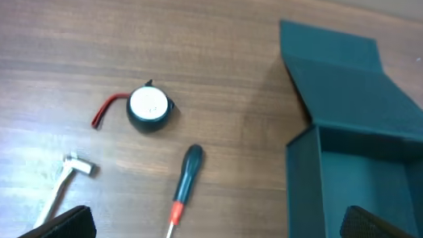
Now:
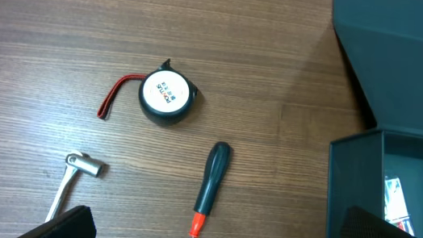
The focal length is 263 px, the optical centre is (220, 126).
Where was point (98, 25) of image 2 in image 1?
[93, 57]
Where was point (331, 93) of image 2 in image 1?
[283, 107]
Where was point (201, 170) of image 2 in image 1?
[178, 170]
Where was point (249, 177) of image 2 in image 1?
[220, 174]
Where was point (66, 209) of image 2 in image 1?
[61, 205]
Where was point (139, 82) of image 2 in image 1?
[126, 100]
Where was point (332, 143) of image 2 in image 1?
[287, 145]
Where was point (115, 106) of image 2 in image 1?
[105, 118]
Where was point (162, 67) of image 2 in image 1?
[146, 85]
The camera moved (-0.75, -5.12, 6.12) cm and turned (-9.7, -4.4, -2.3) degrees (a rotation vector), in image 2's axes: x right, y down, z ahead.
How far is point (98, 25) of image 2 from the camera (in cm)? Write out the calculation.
Match in image 1: (93, 57)
Lens distortion: small
Without the rotation = (93, 57) rotated by (9.7, 4.4, 2.3) degrees = (114, 5)
Disparity in y = 5 - 25 = -20 px
Pixels from centre = 5 - 126 = -121 px
Depth = (focal length * move down - pixels from centre * move ahead) / disparity = (263 * (-5.12) - (-121) * 6.12) / (-20) = (-1346.56 - (-740.52)) / (-20) = -606.04 / (-20) = 30.3 cm
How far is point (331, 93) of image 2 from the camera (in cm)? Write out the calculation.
Match in image 1: (283, 107)
Lens distortion: small
Without the rotation = (283, 107) rotated by (9.7, 4.4, 2.3) degrees = (309, 63)
Disparity in y = 63 - 93 = -30 px
Pixels from centre = 63 - 126 = -63 px
Depth = (focal length * move down - pixels from centre * move ahead) / disparity = (263 * (-5.12) - (-63) * 6.12) / (-30) = (-1346.56 - (-385.56)) / (-30) = -961 / (-30) = 32.0 cm
